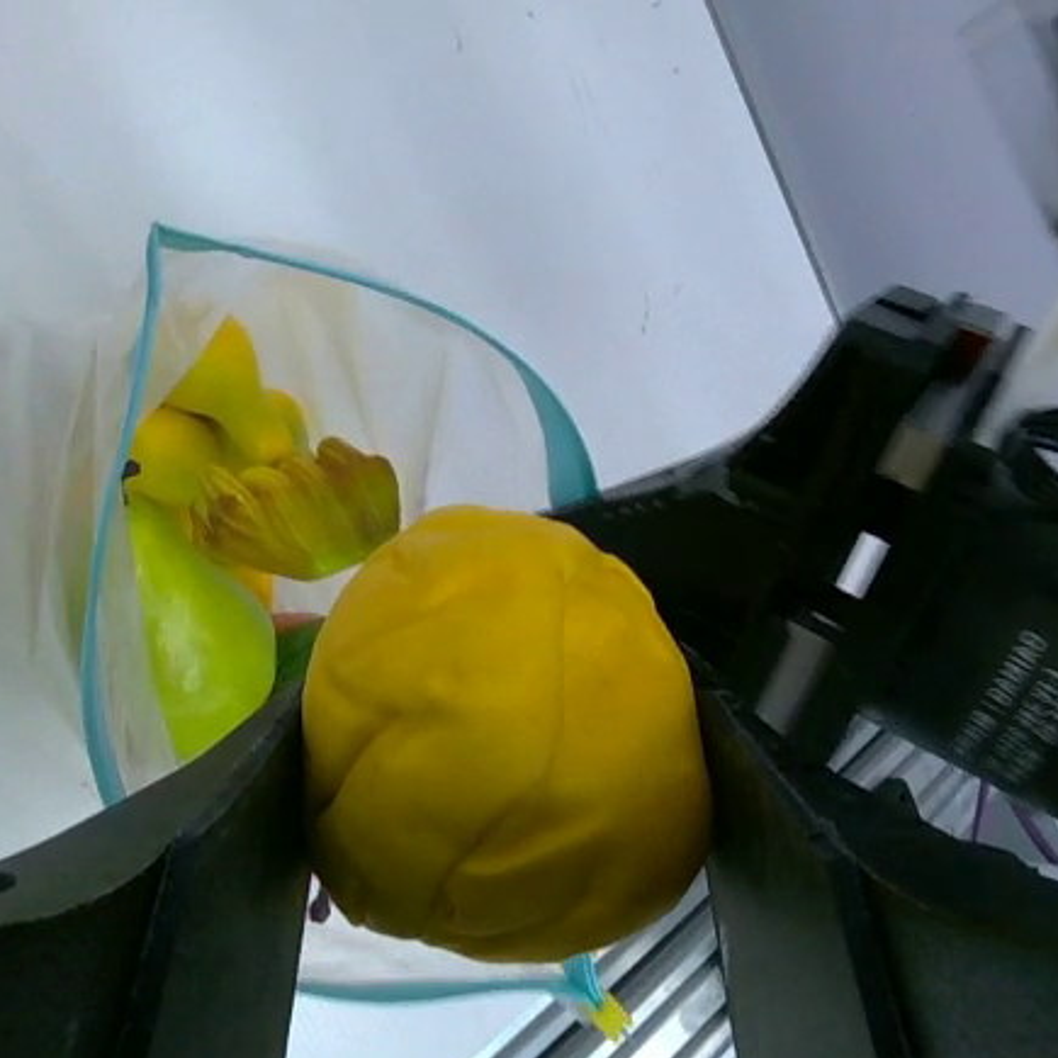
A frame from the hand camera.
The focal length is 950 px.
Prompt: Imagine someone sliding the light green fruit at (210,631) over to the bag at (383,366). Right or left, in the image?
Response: right

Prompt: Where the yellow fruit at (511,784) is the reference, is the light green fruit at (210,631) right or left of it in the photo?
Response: left

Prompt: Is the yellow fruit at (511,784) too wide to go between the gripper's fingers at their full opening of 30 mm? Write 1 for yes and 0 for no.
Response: 1

